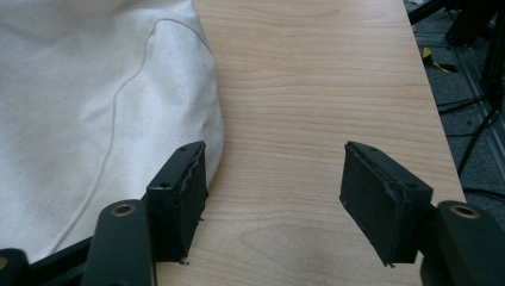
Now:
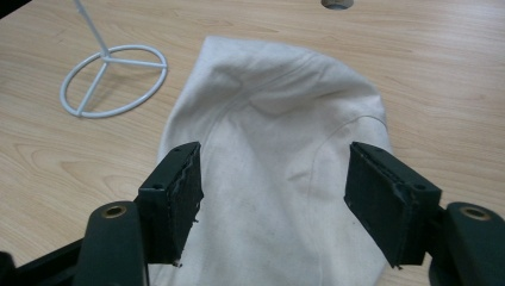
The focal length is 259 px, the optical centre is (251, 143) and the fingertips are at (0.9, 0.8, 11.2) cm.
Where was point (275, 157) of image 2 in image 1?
[59, 94]
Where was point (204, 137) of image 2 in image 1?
out of view
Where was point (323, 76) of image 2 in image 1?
out of view
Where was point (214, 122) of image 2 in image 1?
out of view
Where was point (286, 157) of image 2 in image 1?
[82, 96]
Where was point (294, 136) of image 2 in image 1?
[92, 66]
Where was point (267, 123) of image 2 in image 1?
[38, 48]
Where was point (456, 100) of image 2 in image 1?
[311, 18]
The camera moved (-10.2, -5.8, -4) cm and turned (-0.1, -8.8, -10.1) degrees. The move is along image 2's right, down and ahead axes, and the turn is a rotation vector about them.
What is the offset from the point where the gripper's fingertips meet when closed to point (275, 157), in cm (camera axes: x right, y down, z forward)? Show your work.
In image 1: (59, 94)
Lens distortion: small
With the camera's turn undone = (59, 94) rotated by (0.1, 8.8, 10.1) degrees = (125, 71)
Disparity in x = 125 - 275 = -150 px
Pixels from centre = 125 - 251 = -126 px
Depth = (focal length * move right - pixels from centre * move ahead) / disparity = (259 * (-10.2) - (-126) * (-4)) / (-150) = (-2641.8 - 504) / (-150) = -3145.8 / (-150) = 21.0 cm
Right of the camera = (x - centre x) * depth / focal length = (275 - 251) * 21.0 / 259 = 1.9 cm
Down from the camera = (y - centre y) * depth / focal length = (157 - 143) * 21.0 / 259 = 1.1 cm
From the fingertips = (right, down, depth) - fingertips = (1.9, 1.1, 21.0) - (0.9, 0.8, 11.2) = (1.0, 0.3, 9.8) cm
Would closing now pinch that exact spot? no
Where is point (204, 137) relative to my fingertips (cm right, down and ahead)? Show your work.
In image 1: out of view, so can't triangulate
Estimated depth ~ 17.5 cm
Right of the camera = (x - centre x) * depth / focal length = (204 - 251) * 17.5 / 259 = -3.2 cm
Down from the camera = (y - centre y) * depth / focal length = (137 - 143) * 17.5 / 259 = -0.4 cm
From the fingertips = (right, down, depth) - fingertips = (-3.2, -0.4, 17.5) - (0.9, 0.8, 11.2) = (-4.1, -1.2, 6.3) cm
Would closing now pinch that exact spot? no
